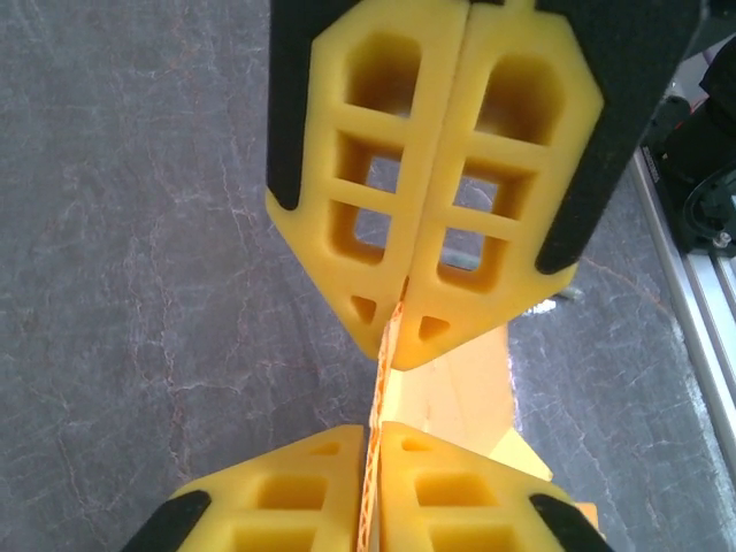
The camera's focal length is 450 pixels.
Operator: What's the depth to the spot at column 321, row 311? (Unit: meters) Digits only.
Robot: 0.324
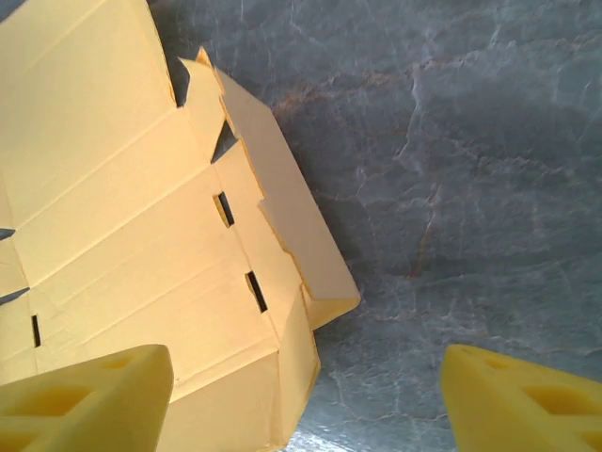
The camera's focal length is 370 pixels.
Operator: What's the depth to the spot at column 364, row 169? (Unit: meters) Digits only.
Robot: 0.167
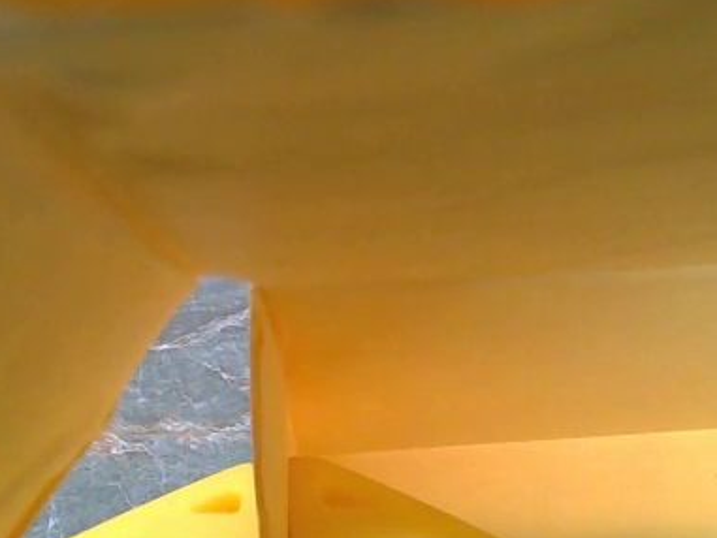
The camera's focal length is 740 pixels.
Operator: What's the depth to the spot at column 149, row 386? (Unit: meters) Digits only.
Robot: 0.200
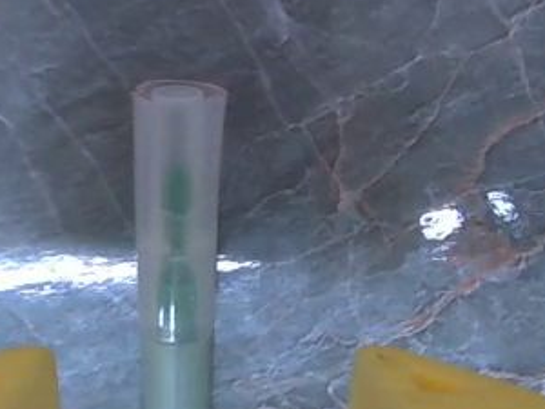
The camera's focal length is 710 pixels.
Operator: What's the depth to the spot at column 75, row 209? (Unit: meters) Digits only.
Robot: 0.111
